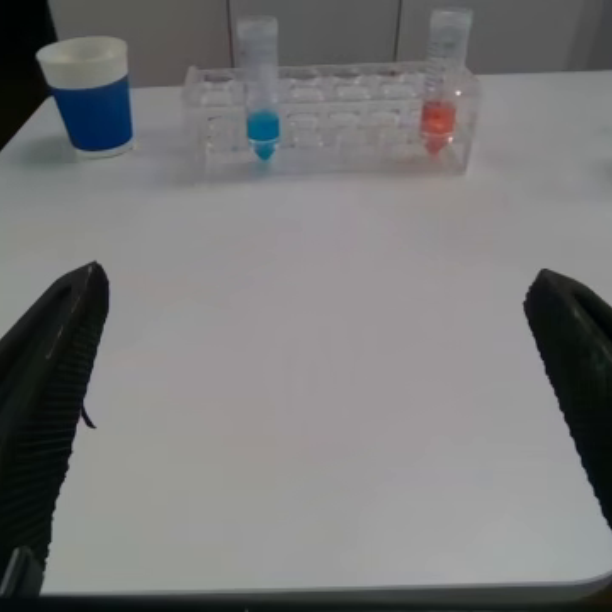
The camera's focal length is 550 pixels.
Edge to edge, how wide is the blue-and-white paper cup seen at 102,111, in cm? 6.3
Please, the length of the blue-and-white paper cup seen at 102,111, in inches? 4.2
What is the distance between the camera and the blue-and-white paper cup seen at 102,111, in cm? 48.6
